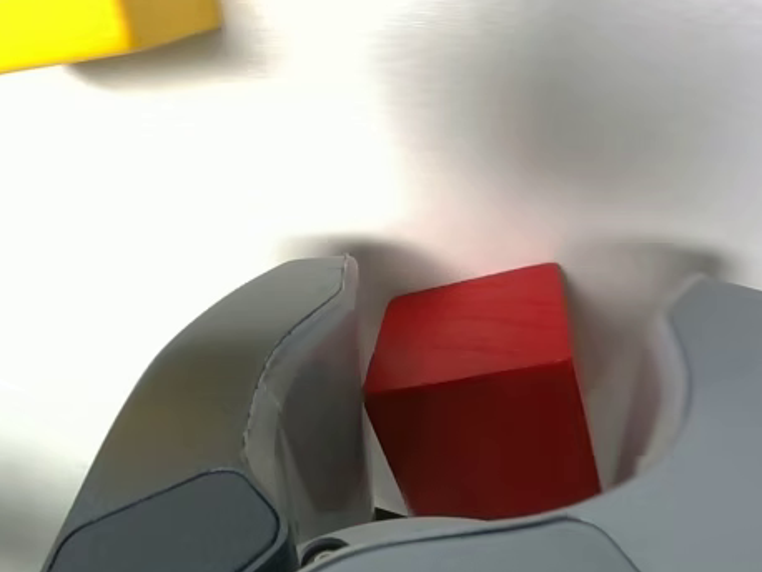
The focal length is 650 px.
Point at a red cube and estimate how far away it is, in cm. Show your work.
Pixel: (488, 398)
Endpoints: (369, 418), (577, 382)
Apparent size = √((577 - 369)² + (418 - 382)²) = 211 px
Real size ≈ 3.9 cm
Depth = focal length × real size / apparent size = 650 × 3.9 / 211 = 12.0 cm
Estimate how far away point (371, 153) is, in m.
0.142
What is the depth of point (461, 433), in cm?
12.4
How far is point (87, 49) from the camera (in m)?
0.101
